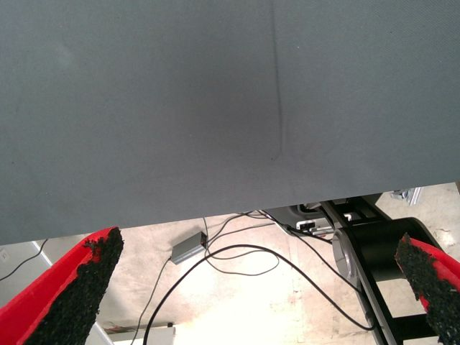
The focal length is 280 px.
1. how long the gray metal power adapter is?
around 22.0 centimeters
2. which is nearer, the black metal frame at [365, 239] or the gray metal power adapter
the black metal frame
